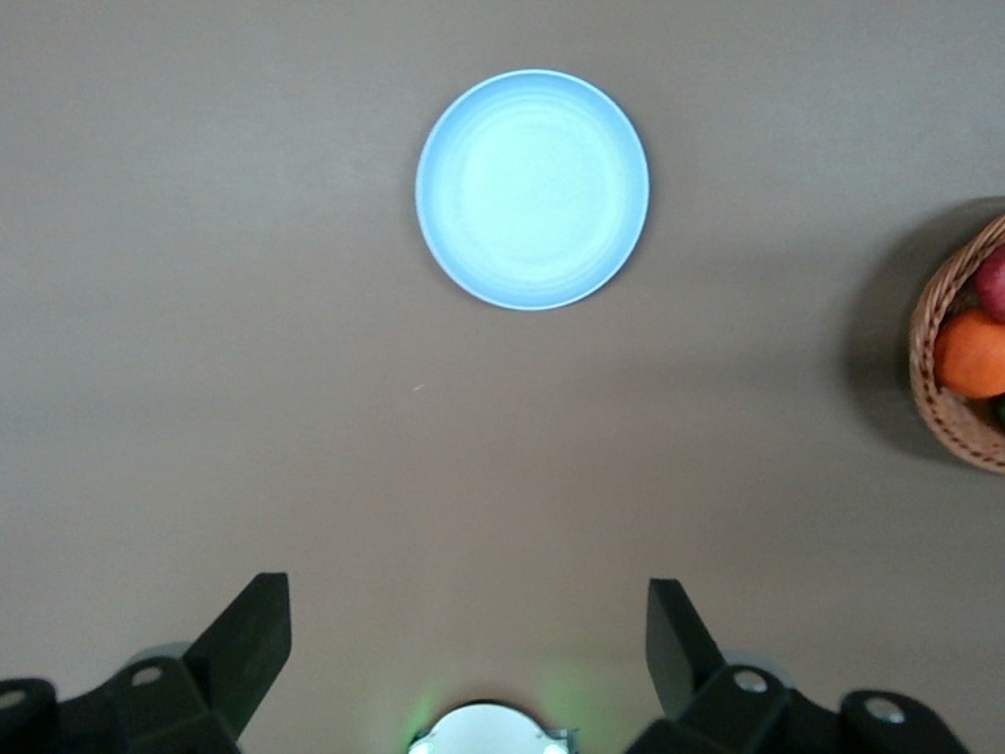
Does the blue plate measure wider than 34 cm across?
no
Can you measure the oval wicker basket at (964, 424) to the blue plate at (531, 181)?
about 44.3 cm
